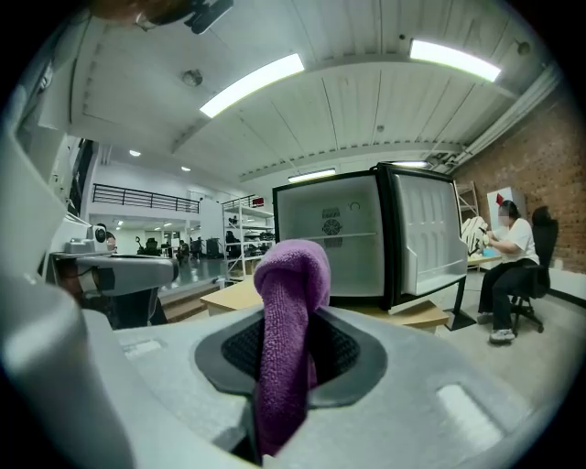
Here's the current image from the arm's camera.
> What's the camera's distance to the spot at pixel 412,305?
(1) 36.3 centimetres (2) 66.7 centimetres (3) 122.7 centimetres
1
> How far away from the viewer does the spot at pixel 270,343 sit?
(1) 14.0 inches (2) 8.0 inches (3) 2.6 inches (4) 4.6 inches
3
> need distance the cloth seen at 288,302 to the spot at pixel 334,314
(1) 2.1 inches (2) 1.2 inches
2
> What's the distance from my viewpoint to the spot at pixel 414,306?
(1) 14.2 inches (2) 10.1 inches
1
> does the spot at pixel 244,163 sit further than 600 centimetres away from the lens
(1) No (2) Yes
1
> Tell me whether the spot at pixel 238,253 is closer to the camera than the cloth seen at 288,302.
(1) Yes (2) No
2
